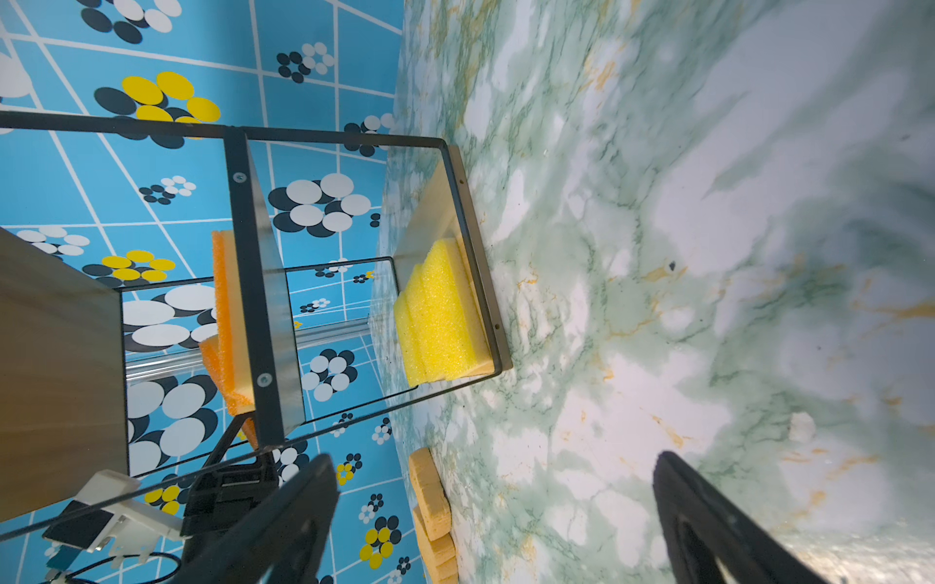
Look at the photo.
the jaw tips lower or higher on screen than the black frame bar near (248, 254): lower
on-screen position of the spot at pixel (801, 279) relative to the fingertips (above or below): above
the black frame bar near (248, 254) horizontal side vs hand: left
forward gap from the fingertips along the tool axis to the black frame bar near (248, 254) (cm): 13.6
